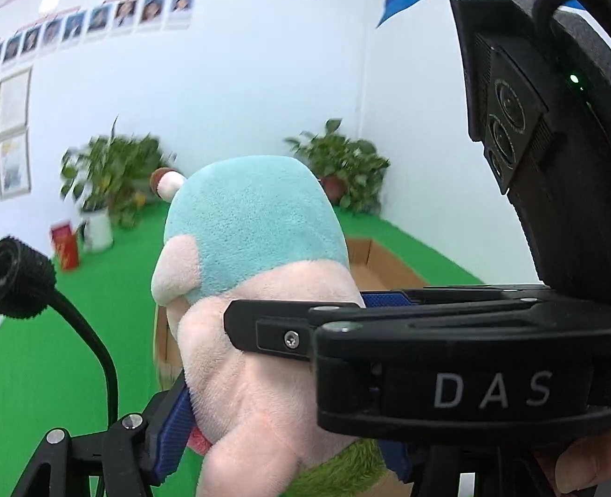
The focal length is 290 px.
If I'm looking through this camera, how far away is the point at 234,124? No need to be exact. Approximately 1198 mm.
The point at 107,146 nearer to the lens than the point at 342,127? Reply YES or NO. YES.
Depth reading at the point at 277,59? No need to be exact. Approximately 1126 mm.
Is it the point at 161,432 or the point at 485,199 that's closer to the camera? The point at 161,432.
Estimate the distance from the camera to the point at 359,272. No need to be exact. Approximately 638 mm.
